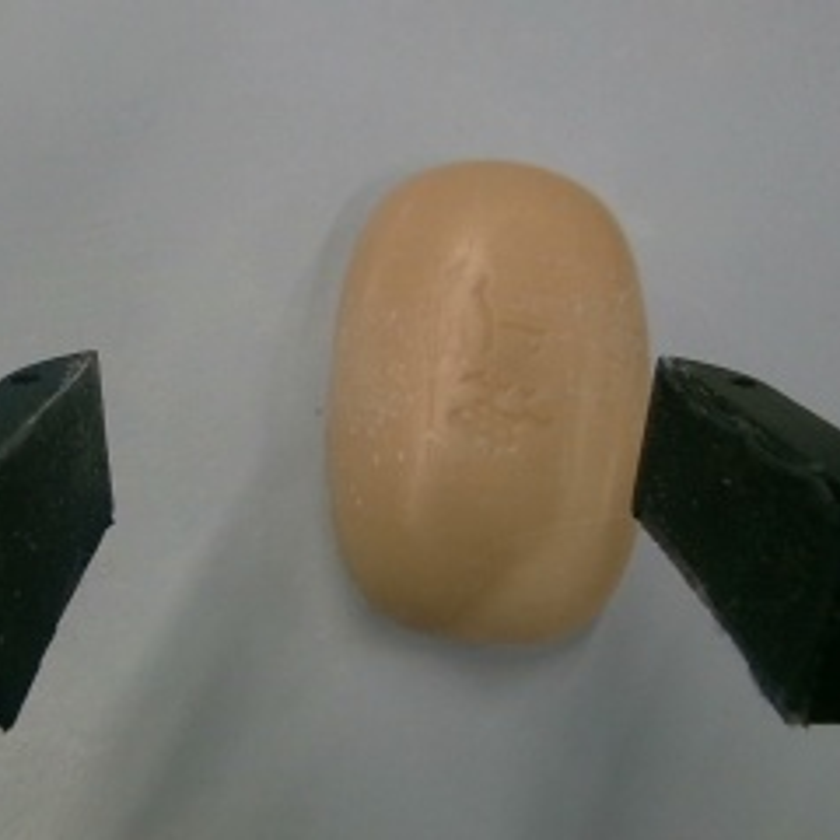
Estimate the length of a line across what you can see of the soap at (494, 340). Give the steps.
Physical size ≈ 9.3 cm
Endpoints: (467, 642), (511, 161)
Apparent size = √((511 − 467)² + (642 − 161)²) = 483 px
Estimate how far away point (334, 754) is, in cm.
14.2
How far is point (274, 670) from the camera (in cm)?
14.6
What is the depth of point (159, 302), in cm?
16.4
